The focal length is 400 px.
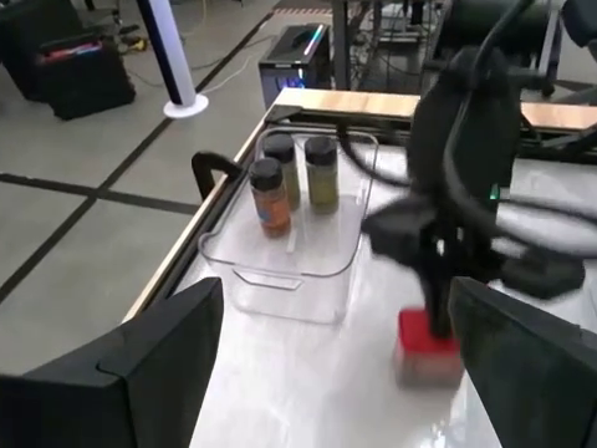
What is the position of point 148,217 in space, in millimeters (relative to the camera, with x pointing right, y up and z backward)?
(-706, 32, -1905)

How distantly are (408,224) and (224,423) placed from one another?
0.924 ft

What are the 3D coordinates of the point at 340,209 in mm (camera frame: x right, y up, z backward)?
(62, 21, -604)

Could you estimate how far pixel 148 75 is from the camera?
9.954 ft

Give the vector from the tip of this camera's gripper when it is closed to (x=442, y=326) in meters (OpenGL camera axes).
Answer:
(0.114, -0.069, -0.239)

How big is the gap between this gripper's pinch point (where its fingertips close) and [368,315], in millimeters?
381

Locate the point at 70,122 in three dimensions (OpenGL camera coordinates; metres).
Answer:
(-1.495, 0.664, -2.647)

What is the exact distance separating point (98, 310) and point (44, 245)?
546 mm

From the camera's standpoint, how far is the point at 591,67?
7.488ft

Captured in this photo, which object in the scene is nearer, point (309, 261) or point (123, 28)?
point (309, 261)

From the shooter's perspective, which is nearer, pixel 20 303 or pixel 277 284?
pixel 277 284

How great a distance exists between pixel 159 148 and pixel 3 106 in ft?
4.97

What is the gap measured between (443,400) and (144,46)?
379.4 cm

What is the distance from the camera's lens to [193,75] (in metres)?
2.97

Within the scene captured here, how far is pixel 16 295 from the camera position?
1647mm

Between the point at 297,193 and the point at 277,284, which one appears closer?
the point at 277,284

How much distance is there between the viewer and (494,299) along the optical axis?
90 millimetres

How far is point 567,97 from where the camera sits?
6.739ft

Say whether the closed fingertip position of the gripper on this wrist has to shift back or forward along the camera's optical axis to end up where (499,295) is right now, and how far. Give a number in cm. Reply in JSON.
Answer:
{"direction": "back", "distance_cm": 1.8}

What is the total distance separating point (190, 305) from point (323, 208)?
1.681 feet

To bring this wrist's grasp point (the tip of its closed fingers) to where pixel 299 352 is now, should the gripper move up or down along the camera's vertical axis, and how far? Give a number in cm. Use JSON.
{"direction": "down", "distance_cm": 12.4}

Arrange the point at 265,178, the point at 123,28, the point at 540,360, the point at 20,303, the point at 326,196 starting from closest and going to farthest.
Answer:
the point at 540,360 < the point at 265,178 < the point at 326,196 < the point at 20,303 < the point at 123,28

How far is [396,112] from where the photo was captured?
76.4 cm

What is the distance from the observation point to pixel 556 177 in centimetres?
60.6

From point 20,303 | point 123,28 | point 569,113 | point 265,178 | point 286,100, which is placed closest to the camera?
point 265,178

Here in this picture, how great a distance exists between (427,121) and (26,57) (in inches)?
122.49

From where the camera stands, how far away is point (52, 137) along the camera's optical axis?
2.52m
